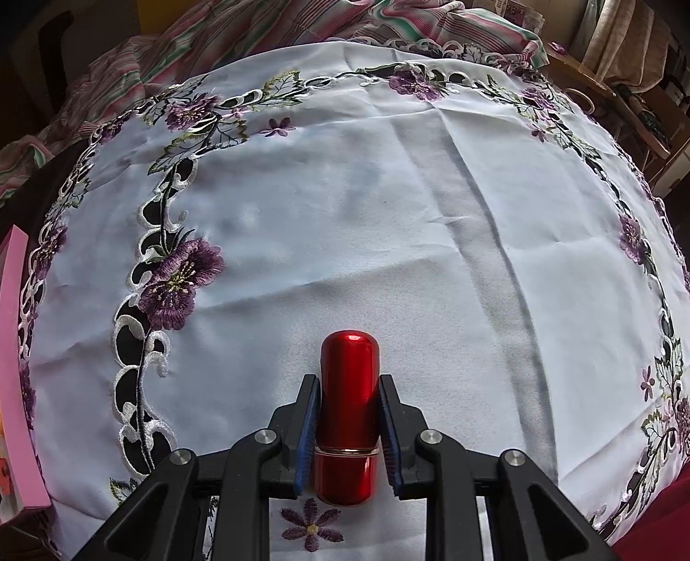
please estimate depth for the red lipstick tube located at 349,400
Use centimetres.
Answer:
Somewhere near 10.3 centimetres.
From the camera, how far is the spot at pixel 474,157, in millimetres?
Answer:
Maybe 193 millimetres.
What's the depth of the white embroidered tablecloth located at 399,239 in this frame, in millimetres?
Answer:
Somewhere near 161 millimetres.
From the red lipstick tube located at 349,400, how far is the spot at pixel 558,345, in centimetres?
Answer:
The distance is about 13.1 centimetres.
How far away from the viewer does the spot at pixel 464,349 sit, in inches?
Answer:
That's 5.2 inches.
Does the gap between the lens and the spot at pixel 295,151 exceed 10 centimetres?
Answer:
Yes
